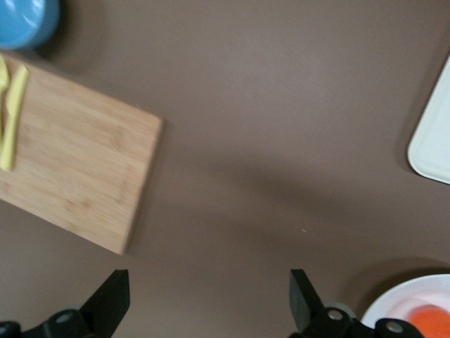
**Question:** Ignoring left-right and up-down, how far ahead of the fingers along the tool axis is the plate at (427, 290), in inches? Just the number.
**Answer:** 7.5

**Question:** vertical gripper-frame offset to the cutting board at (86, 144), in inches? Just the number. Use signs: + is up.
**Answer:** 3.2

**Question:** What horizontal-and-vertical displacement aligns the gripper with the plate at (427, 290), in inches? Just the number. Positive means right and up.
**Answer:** [11.0, -4.5]

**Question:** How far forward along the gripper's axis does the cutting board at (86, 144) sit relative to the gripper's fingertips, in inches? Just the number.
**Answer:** 10.5

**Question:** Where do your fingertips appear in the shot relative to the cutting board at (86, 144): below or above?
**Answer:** below

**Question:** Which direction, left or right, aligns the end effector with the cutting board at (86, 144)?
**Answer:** left

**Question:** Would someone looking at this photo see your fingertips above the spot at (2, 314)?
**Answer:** yes

